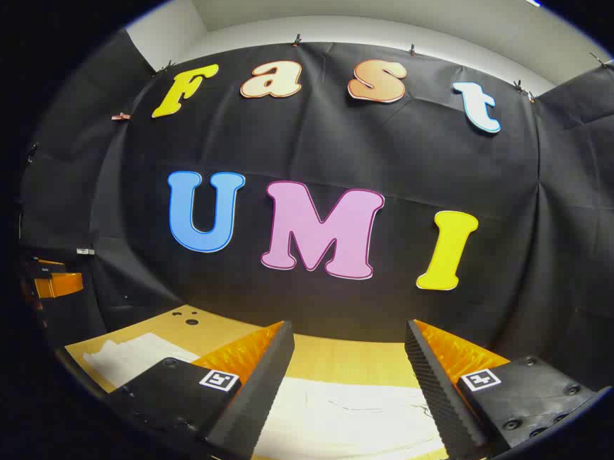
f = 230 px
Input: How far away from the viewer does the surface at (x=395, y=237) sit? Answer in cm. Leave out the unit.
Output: 69.9
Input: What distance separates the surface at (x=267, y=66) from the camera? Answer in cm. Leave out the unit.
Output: 69.1
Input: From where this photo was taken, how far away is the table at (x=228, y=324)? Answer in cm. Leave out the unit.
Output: 84.3
